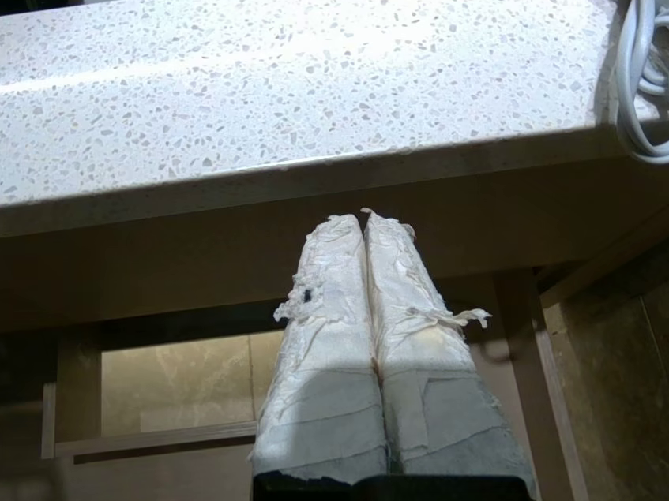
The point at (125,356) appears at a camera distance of 33.4 inches.
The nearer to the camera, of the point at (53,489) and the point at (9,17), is the point at (9,17).
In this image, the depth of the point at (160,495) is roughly 28.6 inches.
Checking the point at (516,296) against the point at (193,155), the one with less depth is the point at (193,155).
